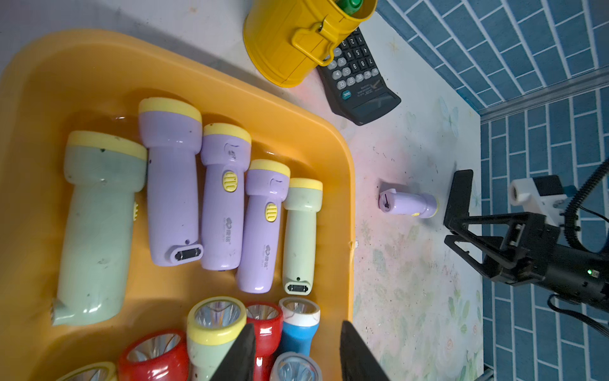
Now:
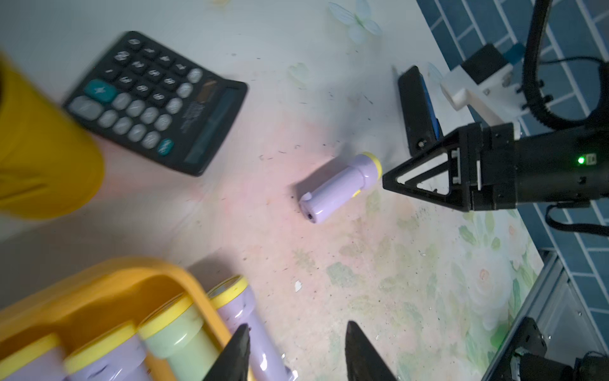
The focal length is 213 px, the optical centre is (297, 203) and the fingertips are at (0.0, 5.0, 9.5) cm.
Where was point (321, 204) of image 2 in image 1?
[399, 202]
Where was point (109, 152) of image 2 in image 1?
[309, 72]
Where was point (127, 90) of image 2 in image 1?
[342, 49]
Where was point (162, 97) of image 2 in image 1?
[356, 68]
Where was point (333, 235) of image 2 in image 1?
[386, 231]
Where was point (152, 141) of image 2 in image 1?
[342, 86]
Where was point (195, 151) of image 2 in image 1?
[360, 110]
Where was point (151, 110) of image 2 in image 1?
[348, 69]
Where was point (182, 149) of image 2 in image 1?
[353, 103]
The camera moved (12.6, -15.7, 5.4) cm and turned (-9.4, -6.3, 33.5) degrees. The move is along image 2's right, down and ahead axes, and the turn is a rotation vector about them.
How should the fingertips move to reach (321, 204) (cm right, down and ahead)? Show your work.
Same point in image 1: (399, 202)
Lens distortion: small
Corrected for the turn = (399, 202) rotated by (9.4, 6.3, -33.5) degrees = (403, 98)
Shift in y = 98 - 204 = -106 px
Pixels from centre = 98 - 203 = -105 px
Depth = (focal length * move down - pixels from centre * move ahead) / shift = (213 * (-15.7) - (-105) * 5.4) / (-106) = (-3344.1 - (-567)) / (-106) = -2777.1 / (-106) = 26.2 cm
Right of the camera = (x - centre x) * depth / focal length = (321 - 297) * 26.2 / 213 = 3.0 cm
Down from the camera = (y - centre y) * depth / focal length = (204 - 203) * 26.2 / 213 = 0.1 cm
Offset = (right, down, depth) - fingertips = (3.0, 0.1, 26.2) - (0.0, 5.0, 9.5) = (3.0, -4.9, 16.7) cm
Between the fingers? no
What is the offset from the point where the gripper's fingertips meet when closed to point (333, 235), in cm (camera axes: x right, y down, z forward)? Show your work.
Same point in image 1: (386, 231)
Lens distortion: small
Corrected for the turn = (386, 231) rotated by (9.4, 6.3, -33.5) degrees = (405, 134)
Shift in y = 134 - 235 = -101 px
Pixels from centre = 134 - 203 = -69 px
Depth = (focal length * move down - pixels from centre * move ahead) / shift = (213 * (-15.7) - (-69) * 5.4) / (-101) = (-3344.1 - (-372.6)) / (-101) = -2971.5 / (-101) = 29.4 cm
Right of the camera ~ 4.9 cm
Down from the camera ~ 4.2 cm
Offset = (right, down, depth) - fingertips = (4.9, 4.2, 29.4) - (0.0, 5.0, 9.5) = (4.9, -0.8, 19.9) cm
Between the fingers? no
